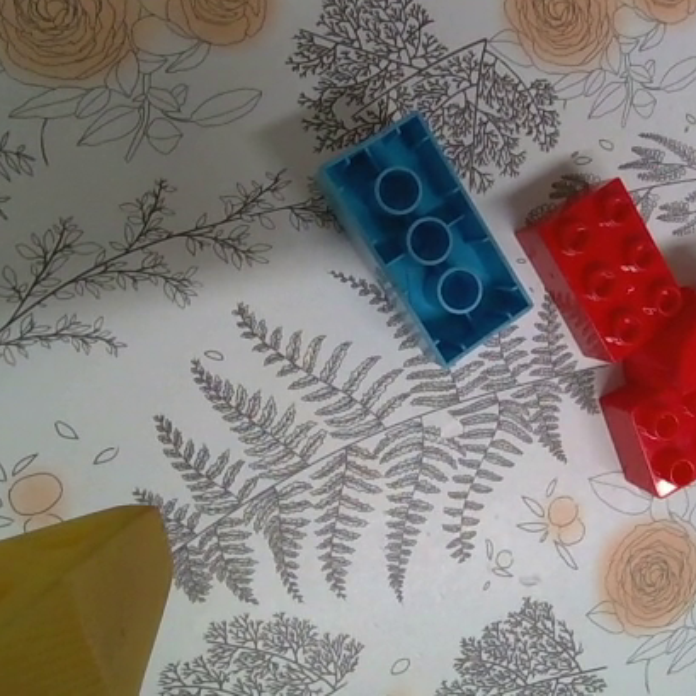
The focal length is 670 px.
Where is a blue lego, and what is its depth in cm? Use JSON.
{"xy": [395, 194], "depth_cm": 18.2}
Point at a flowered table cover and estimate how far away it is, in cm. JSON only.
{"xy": [138, 313], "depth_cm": 18.2}
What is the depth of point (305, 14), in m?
0.193
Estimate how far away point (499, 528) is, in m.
0.213
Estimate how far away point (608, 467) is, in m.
0.223
